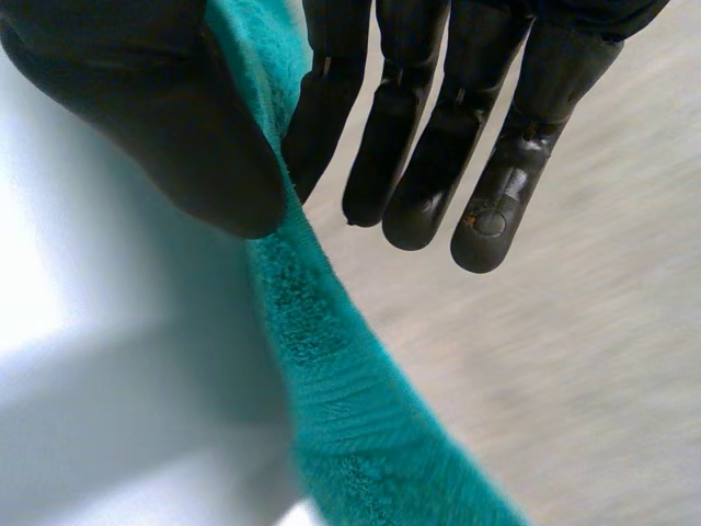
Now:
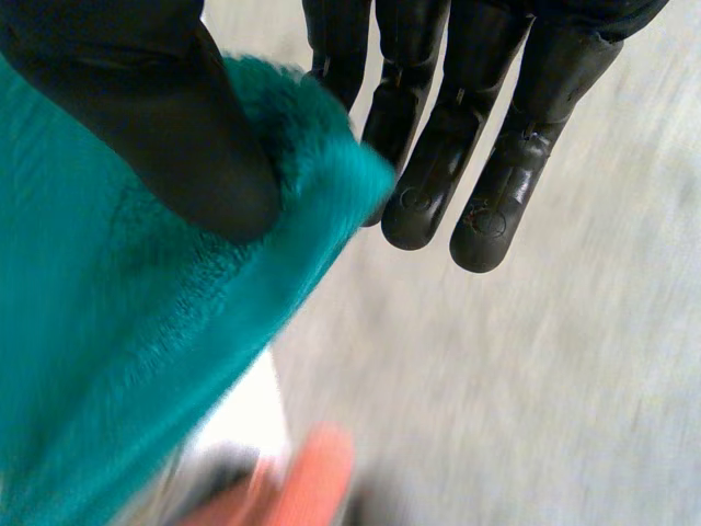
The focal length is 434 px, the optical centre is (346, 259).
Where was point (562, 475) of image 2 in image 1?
out of view
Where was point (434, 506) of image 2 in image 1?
out of view
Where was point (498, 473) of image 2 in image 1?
out of view
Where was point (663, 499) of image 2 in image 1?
out of view
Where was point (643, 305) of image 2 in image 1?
out of view
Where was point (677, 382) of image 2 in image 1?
out of view
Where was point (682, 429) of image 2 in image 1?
out of view
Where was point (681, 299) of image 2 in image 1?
out of view
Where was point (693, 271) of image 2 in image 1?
out of view
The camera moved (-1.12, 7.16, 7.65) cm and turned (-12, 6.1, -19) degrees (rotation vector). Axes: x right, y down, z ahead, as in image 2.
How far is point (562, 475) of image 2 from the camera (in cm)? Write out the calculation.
Same point in image 1: out of view, so can't triangulate
Depth ≈ 56.2 cm
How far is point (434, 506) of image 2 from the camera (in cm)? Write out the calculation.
Same point in image 1: out of view, so can't triangulate
Depth ≈ 59.2 cm
